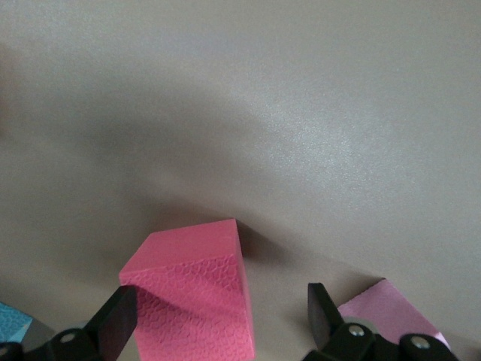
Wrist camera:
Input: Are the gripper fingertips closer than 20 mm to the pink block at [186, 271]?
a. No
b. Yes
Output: a.
